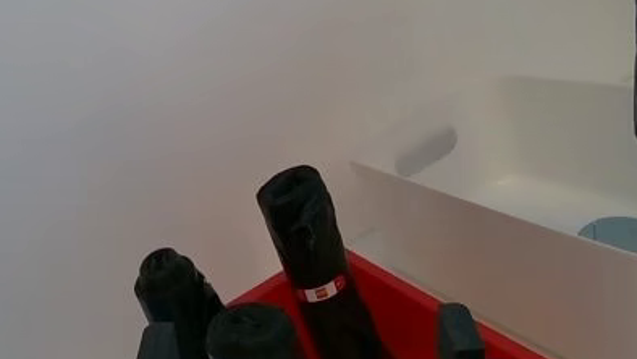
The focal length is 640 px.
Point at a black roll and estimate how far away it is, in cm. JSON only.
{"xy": [295, 199], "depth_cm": 39.3}
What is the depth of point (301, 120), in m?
0.581
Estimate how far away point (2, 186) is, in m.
0.464
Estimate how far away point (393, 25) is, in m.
0.614
